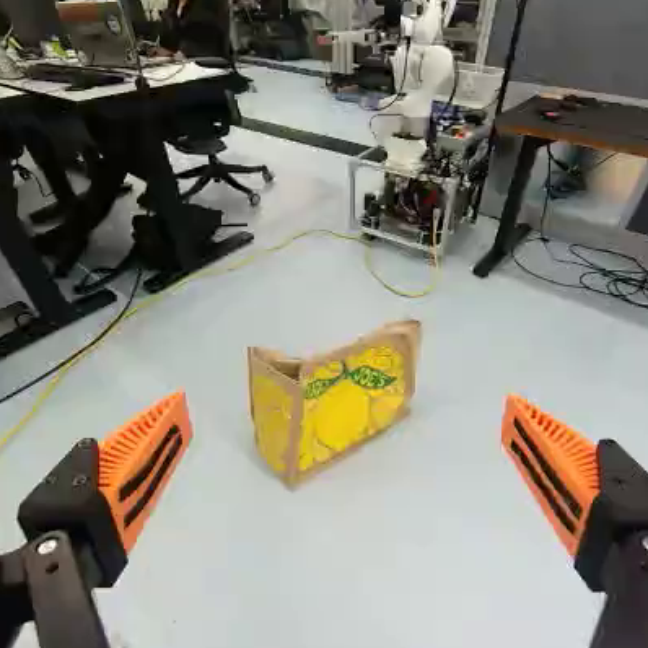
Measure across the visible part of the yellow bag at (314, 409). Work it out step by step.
Real size ≈ 45.0 cm
Edge pixels: (252, 420), (412, 392)
Size in pixels = √((412 - 252)² + (420 - 392)²) = 162 px
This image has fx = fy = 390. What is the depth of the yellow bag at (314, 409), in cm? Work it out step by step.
Distance from the camera = focal length · real size / size in pixels = 390 · 45.0 / 162 = 108.3 cm
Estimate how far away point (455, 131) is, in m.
1.635
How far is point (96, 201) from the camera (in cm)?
182.4
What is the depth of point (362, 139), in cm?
319.1
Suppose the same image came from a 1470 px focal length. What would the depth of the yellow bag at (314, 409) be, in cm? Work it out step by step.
Distance from the camera = focal length · real size / size in pixels = 1470 · 45.0 / 162 = 408.3 cm
